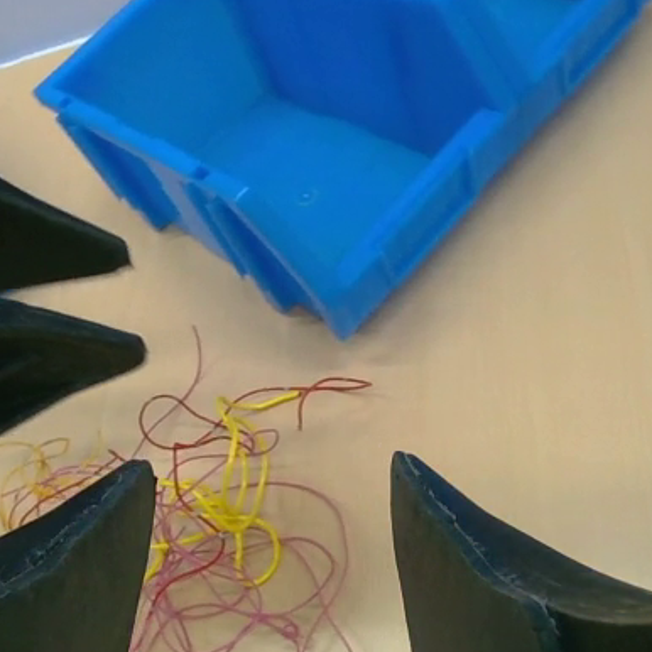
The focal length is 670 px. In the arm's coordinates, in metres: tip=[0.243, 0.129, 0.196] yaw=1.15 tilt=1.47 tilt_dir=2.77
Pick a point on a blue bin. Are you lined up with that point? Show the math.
Blue bin: pixel (315, 122)
Where the gripper would land, going straight down: (432, 642)
Offset right in the image ≈ -0.037 m
Offset up in the image ≈ 0.348 m
Image right, in the arm's axes = (cos(yaw), sin(yaw)) = (cos(1.15), sin(1.15)) = (0.408, 0.913)
Image up, in the arm's axes = (-sin(yaw), cos(yaw)) = (-0.913, 0.408)
Move = offset right × image right + offset up × image up = -0.037 × (0.408, 0.913) + 0.348 × (-0.913, 0.408) = (-0.333, 0.108) m
Target = tip + move = (0.243, 0.129) + (-0.333, 0.108) = (-0.090, 0.237) m
Distance to move = √((-0.333)² + 0.108²) = 0.350 m
Lined up (within 0.02 m)? 0.350 ≥ 0.02, so no
